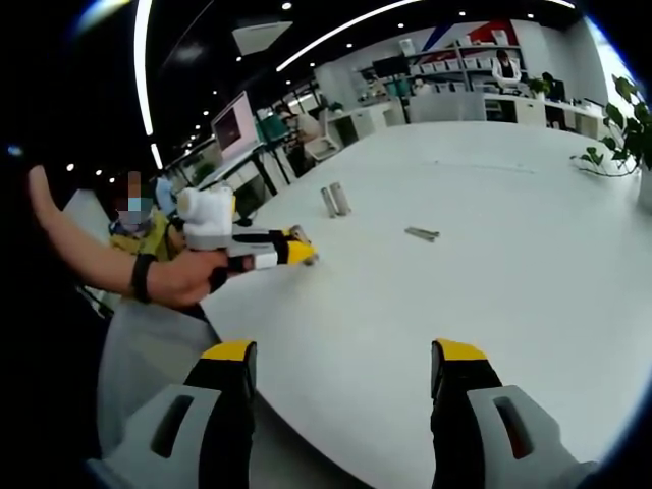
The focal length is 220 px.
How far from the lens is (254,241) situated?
29.2 centimetres

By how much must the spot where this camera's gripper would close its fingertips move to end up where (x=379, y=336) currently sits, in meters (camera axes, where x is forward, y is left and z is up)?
(0.080, -0.039, -0.028)

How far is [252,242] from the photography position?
290mm

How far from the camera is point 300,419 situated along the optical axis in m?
0.157

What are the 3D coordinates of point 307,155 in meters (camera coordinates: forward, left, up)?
(2.303, 0.344, 1.071)

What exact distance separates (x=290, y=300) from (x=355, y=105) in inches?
214.58

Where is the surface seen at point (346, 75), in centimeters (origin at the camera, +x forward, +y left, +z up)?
(408.1, -24.0, 427.5)

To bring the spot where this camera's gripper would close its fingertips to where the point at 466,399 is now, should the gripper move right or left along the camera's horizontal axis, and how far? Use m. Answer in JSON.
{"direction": "right", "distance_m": 0.042}

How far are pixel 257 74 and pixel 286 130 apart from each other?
816 mm

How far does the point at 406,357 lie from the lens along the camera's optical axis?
0.580 feet

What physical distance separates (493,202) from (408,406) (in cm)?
33.3

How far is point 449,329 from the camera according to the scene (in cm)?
18.0

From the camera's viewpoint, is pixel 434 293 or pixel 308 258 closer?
pixel 434 293

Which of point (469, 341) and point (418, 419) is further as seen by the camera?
point (469, 341)

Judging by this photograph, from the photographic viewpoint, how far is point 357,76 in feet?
13.356

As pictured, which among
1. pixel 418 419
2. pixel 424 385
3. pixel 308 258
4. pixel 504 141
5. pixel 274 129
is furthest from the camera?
pixel 274 129

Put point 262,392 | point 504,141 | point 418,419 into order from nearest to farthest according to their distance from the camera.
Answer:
point 418,419, point 262,392, point 504,141

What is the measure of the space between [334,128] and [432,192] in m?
3.676

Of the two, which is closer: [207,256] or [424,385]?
[424,385]

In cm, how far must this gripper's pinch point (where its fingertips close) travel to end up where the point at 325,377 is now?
9.3

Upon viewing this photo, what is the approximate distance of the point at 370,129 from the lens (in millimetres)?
3100

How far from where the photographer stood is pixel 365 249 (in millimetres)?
322

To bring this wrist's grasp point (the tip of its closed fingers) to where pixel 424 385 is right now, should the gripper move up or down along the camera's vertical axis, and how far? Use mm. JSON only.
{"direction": "down", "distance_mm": 57}

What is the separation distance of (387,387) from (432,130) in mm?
934

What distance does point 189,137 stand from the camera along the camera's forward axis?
3747 millimetres

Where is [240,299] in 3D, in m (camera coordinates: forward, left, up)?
(0.335, 0.163, -0.086)

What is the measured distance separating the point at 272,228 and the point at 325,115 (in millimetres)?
2260
